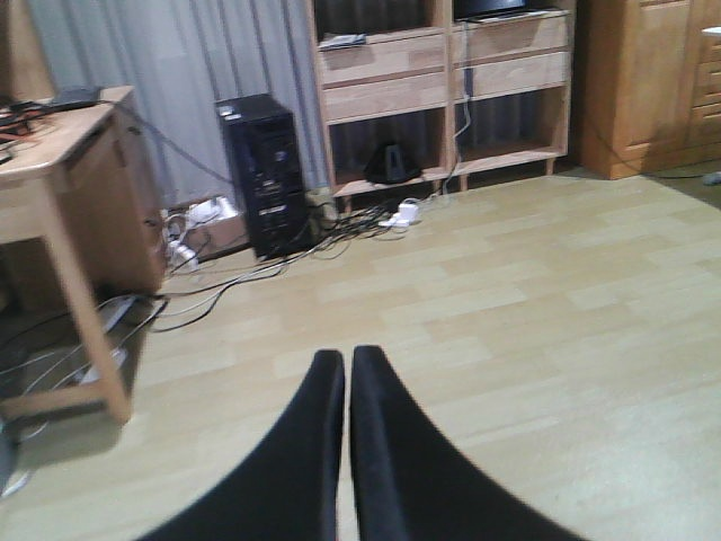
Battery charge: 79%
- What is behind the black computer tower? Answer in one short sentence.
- A grey-blue curtain is behind the black computer tower.
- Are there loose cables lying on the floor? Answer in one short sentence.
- Yes, there are several loose cables on the floor.
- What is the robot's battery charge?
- 79%
- I need to know: is the pale wood-plank floor at (541, 293) nearer the camera than the black computer tower at (265, 169) is? (yes/no)
- Yes
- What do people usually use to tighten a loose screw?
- A screwdriver
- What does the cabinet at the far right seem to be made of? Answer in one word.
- Wood
